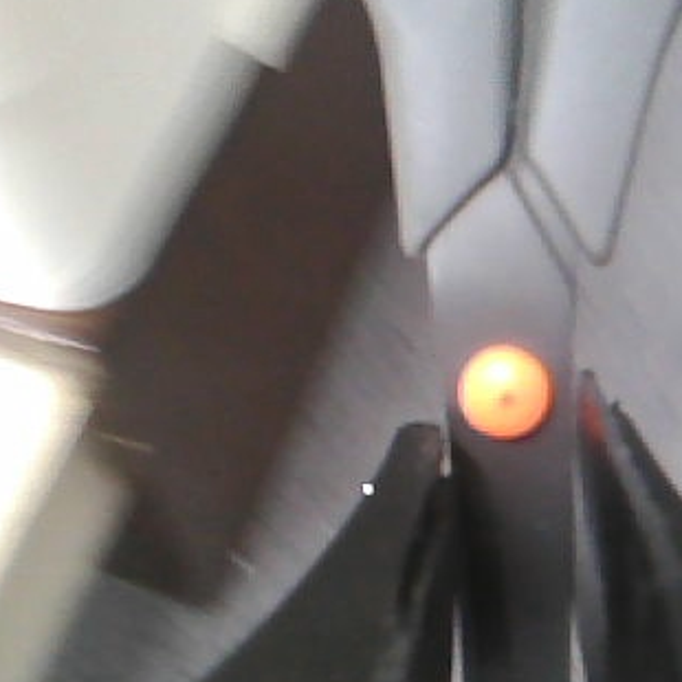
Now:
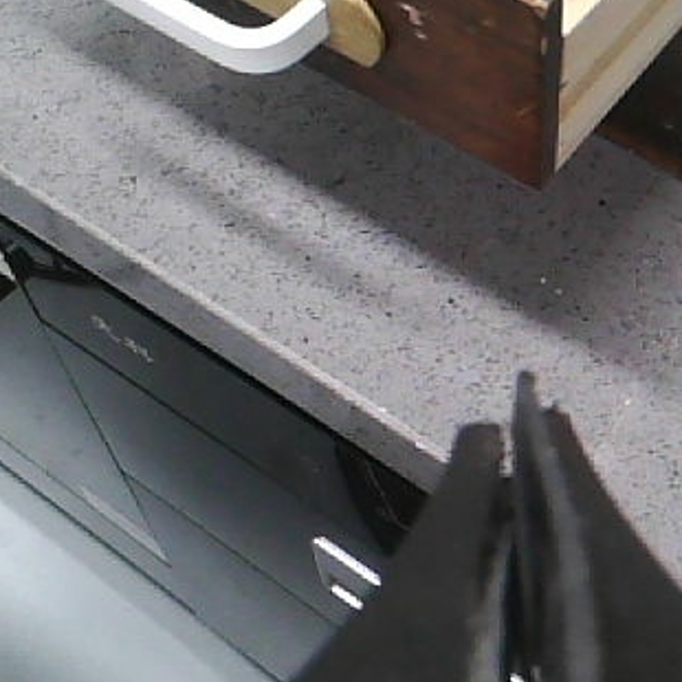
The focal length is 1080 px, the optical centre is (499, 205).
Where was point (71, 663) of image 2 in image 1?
out of view
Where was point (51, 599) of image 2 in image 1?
out of view
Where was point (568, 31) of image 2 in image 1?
out of view
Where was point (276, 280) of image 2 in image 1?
out of view
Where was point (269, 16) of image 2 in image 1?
out of view
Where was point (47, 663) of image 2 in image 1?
out of view
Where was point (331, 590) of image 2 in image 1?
out of view
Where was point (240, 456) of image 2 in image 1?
out of view
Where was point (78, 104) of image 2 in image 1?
out of view
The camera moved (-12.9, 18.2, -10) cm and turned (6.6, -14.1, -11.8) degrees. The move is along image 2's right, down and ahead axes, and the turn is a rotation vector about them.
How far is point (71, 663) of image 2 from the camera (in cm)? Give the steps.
In image 1: out of view, so can't triangulate
Estimated depth ≈ 119.5 cm
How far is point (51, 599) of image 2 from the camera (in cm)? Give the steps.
In image 1: out of view, so can't triangulate
Estimated depth ≈ 123.9 cm
